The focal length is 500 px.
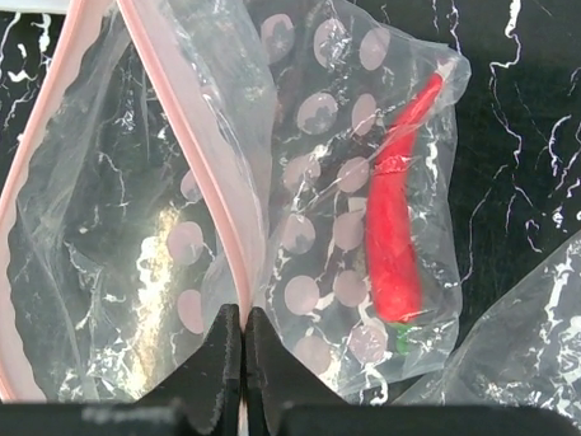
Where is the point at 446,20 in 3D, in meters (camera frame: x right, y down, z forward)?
(0.106, -0.135, 0.359)

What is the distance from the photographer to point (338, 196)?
366 millimetres

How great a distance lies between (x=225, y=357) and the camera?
99 millimetres

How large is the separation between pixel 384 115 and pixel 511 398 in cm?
21.8

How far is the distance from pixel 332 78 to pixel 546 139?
0.151 metres

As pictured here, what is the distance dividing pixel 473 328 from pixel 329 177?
0.147 meters

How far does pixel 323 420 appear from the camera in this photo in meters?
0.033

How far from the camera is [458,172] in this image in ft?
1.172

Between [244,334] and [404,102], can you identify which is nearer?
[244,334]

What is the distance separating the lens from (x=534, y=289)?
35.2 cm

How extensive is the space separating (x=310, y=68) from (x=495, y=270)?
193 millimetres

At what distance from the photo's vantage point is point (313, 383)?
0.088 metres

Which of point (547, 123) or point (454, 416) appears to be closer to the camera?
point (454, 416)

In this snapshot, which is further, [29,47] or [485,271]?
[29,47]

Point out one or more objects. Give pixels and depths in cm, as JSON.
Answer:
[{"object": "zip-top bag", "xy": [333, 132], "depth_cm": 36.7}]

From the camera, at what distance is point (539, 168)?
353mm

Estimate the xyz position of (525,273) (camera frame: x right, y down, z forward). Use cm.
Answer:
(16.1, 3.9, 35.3)

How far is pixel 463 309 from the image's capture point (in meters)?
0.356
